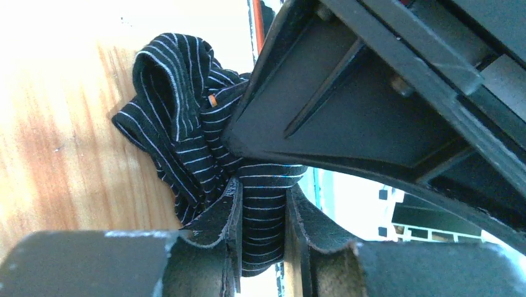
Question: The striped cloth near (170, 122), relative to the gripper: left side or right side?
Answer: left

